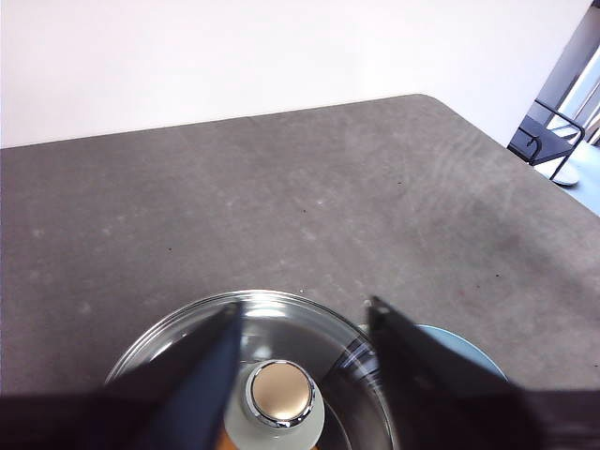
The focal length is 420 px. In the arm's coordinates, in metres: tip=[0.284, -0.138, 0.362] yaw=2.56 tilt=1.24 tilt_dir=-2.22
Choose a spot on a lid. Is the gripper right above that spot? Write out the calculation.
Lid: pixel (273, 328)
Where the gripper would land: below the picture
Gap right in the picture ≈ 0.011 m
Gap up in the picture ≈ 0.162 m
Picture right, in the arm's axes = (cos(yaw), sin(yaw)) = (cos(2.56), sin(2.56)) = (-0.836, 0.549)
Picture up, in the arm's axes = (-sin(yaw), cos(yaw)) = (-0.549, -0.836)
Move = gap right * picture right + gap up * picture up = 0.011 * (-0.836, 0.549) + 0.162 * (-0.549, -0.836) = (-0.098, -0.129) m
New position = tip + move = (0.284, -0.138) + (-0.098, -0.129) = (0.186, -0.267) m
Length of the move = sqrt((-0.098)^2 + (-0.129)^2) = 0.162 m
Lined up (within 0.02 m)? 0.162 >= 0.02, so no
